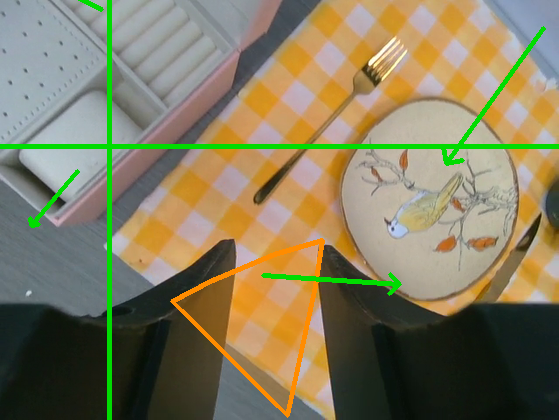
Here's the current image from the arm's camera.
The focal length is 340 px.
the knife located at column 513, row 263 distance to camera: 15.2 inches
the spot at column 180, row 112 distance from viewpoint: 9.4 inches
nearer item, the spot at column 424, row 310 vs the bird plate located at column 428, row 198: the spot at column 424, row 310
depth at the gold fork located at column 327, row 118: 13.2 inches
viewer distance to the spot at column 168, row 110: 9.0 inches
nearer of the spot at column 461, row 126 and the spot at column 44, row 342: the spot at column 44, row 342
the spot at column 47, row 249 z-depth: 11.2 inches
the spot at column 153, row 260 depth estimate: 11.8 inches
